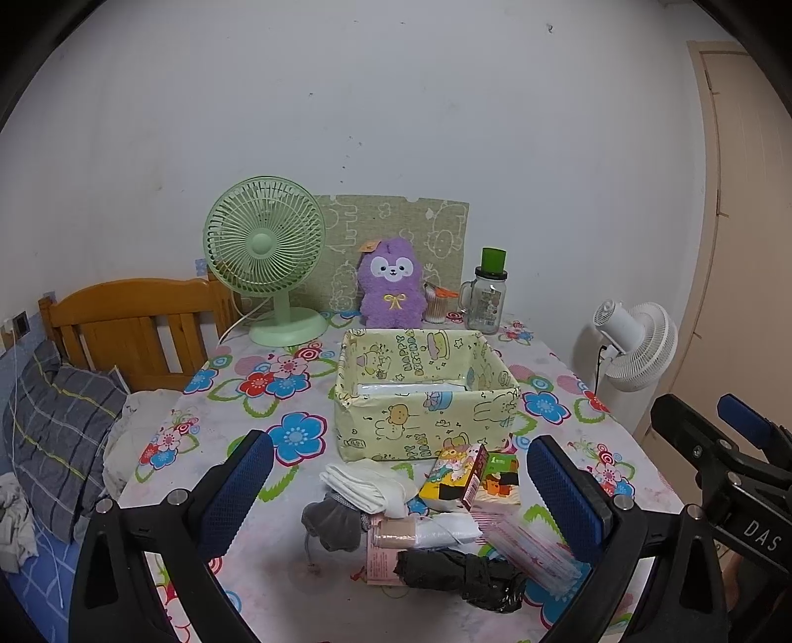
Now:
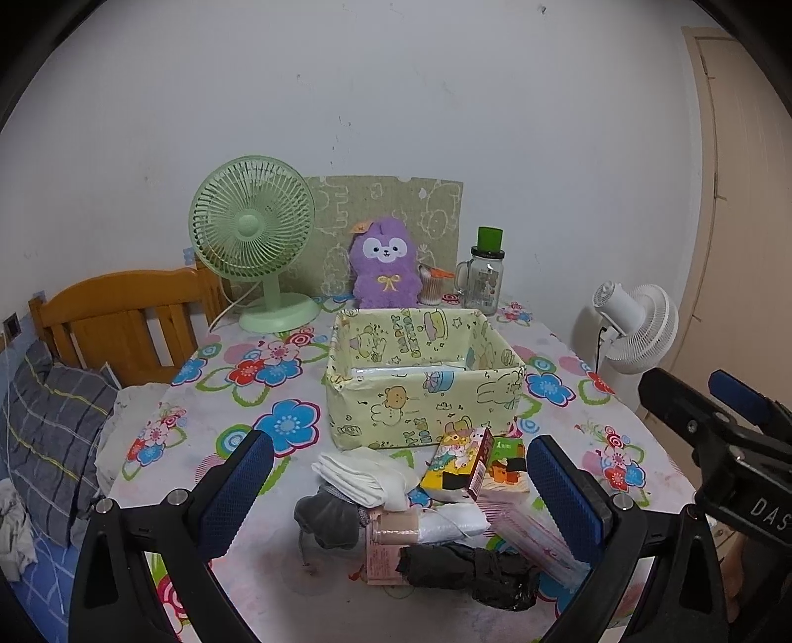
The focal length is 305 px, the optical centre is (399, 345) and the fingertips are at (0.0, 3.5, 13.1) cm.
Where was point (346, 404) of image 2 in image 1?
[352, 419]
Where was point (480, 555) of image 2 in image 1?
[471, 561]
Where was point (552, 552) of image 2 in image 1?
[539, 561]
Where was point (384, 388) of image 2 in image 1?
[388, 405]
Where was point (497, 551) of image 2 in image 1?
[487, 558]
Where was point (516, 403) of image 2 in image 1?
[511, 421]
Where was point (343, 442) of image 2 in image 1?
[348, 454]
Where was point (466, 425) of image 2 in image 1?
[463, 440]
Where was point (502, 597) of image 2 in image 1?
[490, 600]
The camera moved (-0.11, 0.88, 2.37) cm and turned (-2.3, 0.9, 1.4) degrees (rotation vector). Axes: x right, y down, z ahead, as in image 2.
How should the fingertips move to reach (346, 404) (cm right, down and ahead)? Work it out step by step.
Match in image 1: (352, 419)
Lens distortion: small
Corrected for the turn = (352, 419) rotated by (2.3, -0.9, -1.4) degrees = (349, 407)
Shift in x = 349 - 346 = 3 px, too small to triangulate
Depth by eye: about 26.6 cm
Right of the camera = (x - centre x) * depth / focal length = (346 - 399) * 26.6 / 305 = -4.6 cm
Down from the camera = (y - centre y) * depth / focal length = (404 - 345) * 26.6 / 305 = 5.1 cm
From the fingertips = (right, down, depth) - fingertips = (-4.6, 5.1, 26.6) - (0.0, 3.5, 13.1) = (-4.6, 1.6, 13.5) cm
Between the fingers? no
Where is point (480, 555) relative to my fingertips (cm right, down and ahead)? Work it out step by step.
Match in image 1: (471, 561)
Lens distortion: too large to triangulate
Depth by eye: about 18.4 cm
Right of the camera: about 6.1 cm
Down from the camera: about 15.8 cm
From the fingertips = (right, down, depth) - fingertips = (6.1, 15.8, 18.4) - (0.0, 3.5, 13.1) = (6.1, 12.3, 5.3) cm
Between the fingers? no
